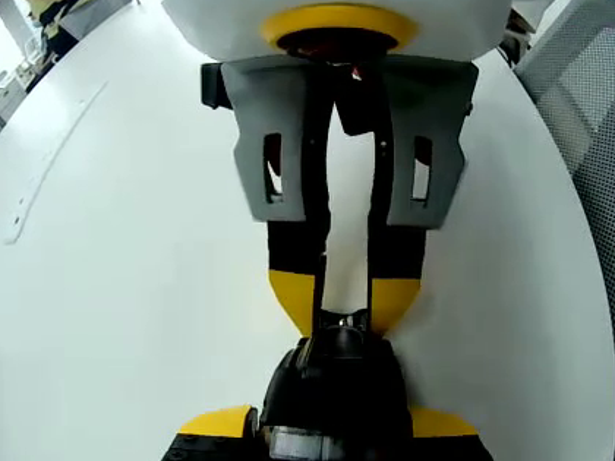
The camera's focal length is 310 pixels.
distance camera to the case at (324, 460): 6.5 centimetres
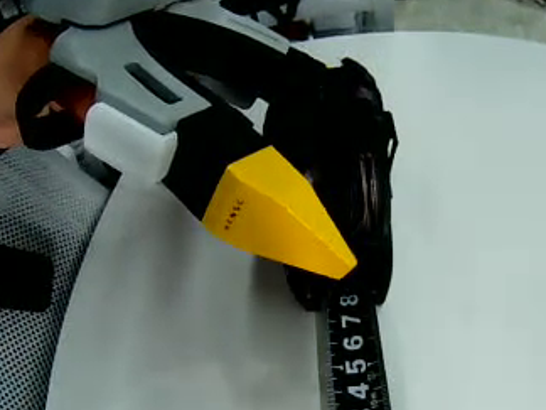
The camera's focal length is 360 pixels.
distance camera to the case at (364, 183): 13.0 centimetres
